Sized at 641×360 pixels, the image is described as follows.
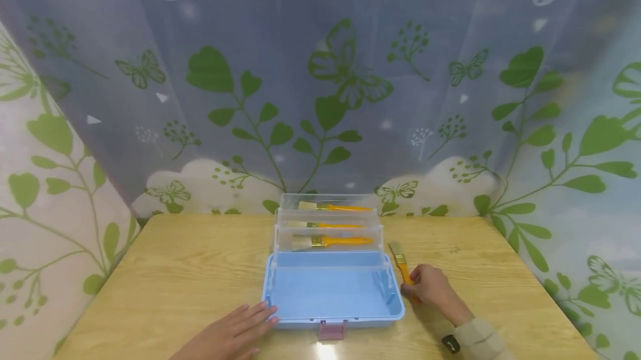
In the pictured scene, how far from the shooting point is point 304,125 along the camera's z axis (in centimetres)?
54.1

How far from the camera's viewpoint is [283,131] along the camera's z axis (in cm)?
54.4

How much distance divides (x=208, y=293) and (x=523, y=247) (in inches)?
30.26

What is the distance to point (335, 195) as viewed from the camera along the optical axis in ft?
2.22

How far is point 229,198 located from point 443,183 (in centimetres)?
58.2

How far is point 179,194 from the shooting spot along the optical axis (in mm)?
675

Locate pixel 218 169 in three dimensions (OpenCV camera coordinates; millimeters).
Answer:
(-246, -29, 607)

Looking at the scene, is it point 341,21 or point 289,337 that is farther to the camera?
point 289,337

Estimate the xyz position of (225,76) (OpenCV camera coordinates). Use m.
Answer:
(-0.173, -0.209, 0.458)

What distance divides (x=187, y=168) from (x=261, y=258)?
30.5cm

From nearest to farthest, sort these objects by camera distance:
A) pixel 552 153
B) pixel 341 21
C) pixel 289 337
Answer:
pixel 341 21 → pixel 289 337 → pixel 552 153

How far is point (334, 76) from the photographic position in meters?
0.46

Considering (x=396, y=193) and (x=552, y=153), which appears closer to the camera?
(x=552, y=153)

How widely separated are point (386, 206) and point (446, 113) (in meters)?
0.31

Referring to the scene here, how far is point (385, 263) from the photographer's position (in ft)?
1.73

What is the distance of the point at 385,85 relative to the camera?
0.48 meters

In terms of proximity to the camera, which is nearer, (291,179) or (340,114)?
(340,114)

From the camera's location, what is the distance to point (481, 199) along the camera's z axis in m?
0.72

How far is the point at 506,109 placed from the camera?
1.817ft

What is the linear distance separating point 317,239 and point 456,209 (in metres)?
0.45

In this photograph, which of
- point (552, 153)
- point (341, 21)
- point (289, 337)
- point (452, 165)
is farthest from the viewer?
point (452, 165)

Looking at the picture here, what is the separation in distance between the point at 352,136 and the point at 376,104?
0.301 ft

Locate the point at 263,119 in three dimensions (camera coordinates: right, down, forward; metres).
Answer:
(-0.116, -0.139, 0.519)
